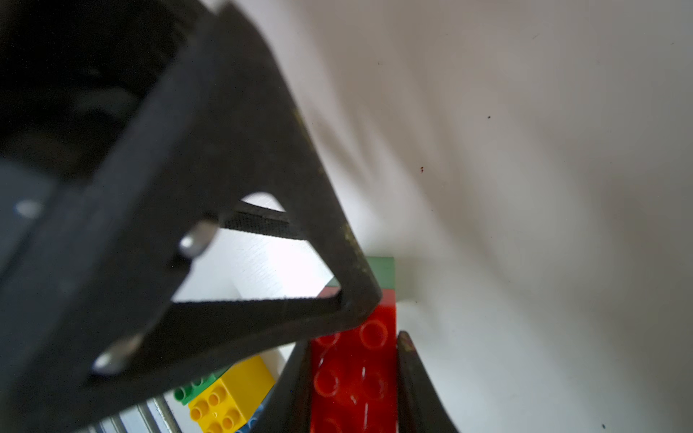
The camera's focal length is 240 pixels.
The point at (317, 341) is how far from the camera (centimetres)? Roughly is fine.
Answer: 9 centimetres
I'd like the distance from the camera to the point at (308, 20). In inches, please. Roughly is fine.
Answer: 7 inches
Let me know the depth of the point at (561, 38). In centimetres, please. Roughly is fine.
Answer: 16 centimetres
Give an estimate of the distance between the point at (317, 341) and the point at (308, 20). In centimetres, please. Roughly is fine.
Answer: 20 centimetres
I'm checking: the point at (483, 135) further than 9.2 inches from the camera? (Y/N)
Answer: N
